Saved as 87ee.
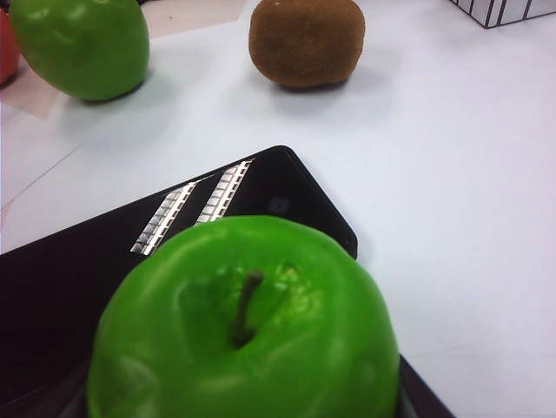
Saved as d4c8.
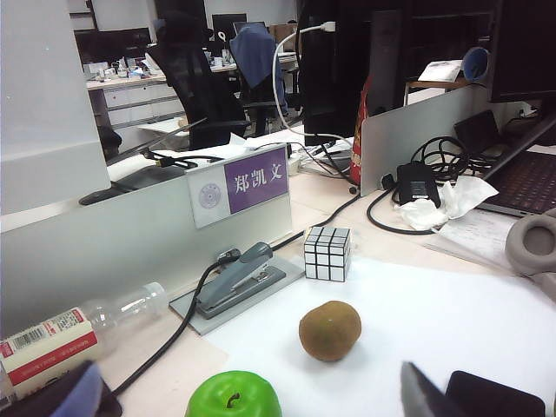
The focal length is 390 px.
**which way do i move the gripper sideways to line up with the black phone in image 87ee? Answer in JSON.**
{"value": "left"}

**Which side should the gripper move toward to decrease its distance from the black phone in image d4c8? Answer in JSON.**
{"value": "right"}

